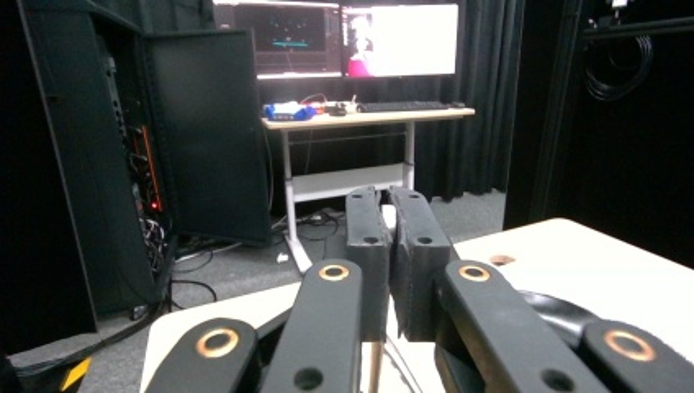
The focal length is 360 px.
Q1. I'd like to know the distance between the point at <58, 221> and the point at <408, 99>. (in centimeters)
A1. 179 cm.

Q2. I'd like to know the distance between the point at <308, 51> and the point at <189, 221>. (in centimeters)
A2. 107 cm.

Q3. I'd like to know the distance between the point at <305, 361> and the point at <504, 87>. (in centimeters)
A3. 276 cm.

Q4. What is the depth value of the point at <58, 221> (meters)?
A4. 1.02 m.

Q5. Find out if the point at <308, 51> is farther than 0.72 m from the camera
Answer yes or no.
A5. Yes.

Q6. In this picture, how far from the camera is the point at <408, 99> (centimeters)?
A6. 215 cm.

